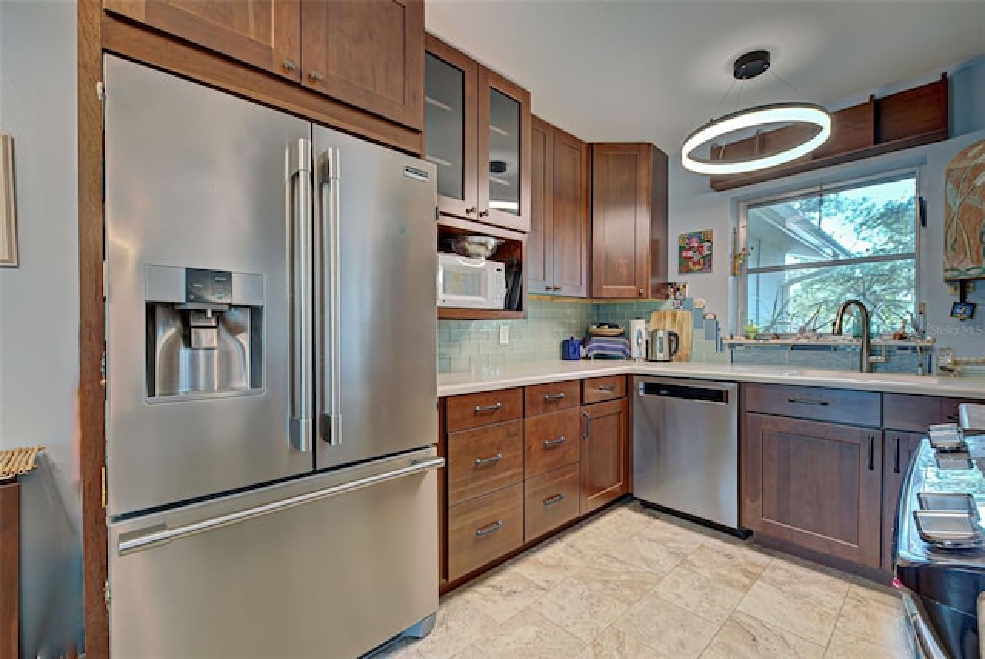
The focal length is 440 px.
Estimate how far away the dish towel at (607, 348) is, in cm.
320.9
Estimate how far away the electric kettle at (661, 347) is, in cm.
301.0
